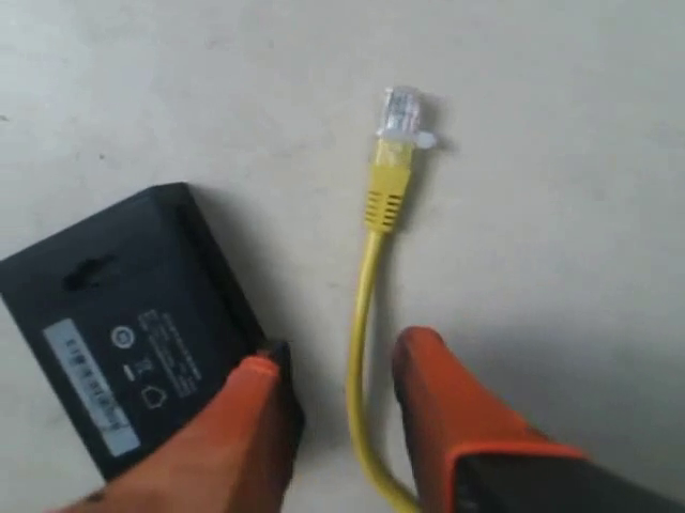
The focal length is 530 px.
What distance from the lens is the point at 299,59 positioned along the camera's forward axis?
153 millimetres

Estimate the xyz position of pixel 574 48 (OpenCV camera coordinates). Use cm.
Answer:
(6.5, -5.2, 14.8)

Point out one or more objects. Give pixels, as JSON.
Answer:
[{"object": "yellow cord", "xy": [363, 322]}, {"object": "clear plug", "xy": [401, 112]}]

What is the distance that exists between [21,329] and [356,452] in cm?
10.3

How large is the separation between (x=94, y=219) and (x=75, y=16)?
0.208 feet

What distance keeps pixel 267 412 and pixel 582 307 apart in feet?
0.351

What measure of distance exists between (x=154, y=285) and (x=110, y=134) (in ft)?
0.171

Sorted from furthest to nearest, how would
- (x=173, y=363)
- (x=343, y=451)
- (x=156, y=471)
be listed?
(x=343, y=451) > (x=173, y=363) > (x=156, y=471)

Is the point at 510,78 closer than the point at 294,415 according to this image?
No

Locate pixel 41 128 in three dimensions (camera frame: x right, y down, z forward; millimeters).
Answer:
(-90, -32, 160)

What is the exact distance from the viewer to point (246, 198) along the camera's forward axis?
0.521ft

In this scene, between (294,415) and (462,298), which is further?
(462,298)

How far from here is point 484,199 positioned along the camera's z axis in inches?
6.08

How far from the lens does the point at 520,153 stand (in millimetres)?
152

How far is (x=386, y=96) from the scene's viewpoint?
15.2 centimetres

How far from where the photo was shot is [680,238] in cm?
15.2

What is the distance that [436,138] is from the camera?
0.501 ft

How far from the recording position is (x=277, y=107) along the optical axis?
15.5 cm
